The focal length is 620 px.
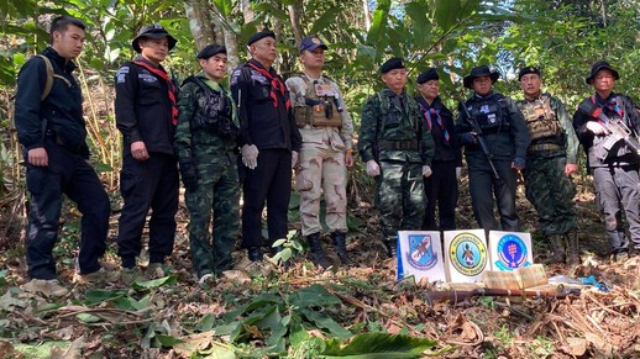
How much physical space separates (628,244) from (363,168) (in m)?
2.91

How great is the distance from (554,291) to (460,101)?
268 centimetres

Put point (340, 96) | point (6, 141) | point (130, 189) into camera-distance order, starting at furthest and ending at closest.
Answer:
point (6, 141), point (340, 96), point (130, 189)

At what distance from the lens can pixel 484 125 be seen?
20.0 feet

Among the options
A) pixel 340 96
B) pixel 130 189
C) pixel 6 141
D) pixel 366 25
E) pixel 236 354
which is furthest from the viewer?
pixel 366 25

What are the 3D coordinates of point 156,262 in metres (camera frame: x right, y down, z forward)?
(-1.27, 0.64, 4.91)

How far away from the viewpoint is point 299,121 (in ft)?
18.1

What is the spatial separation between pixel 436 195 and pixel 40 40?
154 inches

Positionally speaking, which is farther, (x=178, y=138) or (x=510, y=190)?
(x=510, y=190)

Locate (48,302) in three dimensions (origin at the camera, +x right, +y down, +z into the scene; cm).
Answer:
(-160, 73, 376)

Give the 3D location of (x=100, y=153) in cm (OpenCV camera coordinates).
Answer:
(-250, -30, 719)

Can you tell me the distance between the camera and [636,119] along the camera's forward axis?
599 centimetres

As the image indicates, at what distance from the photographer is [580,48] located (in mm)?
9012

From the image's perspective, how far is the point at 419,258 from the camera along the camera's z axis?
472 centimetres

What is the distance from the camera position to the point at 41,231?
421 cm

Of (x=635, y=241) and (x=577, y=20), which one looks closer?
(x=635, y=241)

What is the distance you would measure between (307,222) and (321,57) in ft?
4.87

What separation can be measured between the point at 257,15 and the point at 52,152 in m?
3.14

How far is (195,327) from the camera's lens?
3.38m

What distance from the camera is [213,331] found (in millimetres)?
3203

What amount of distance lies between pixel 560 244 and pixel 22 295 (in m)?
4.79

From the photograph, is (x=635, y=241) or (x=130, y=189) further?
(x=635, y=241)

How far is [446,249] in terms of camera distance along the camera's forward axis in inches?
187
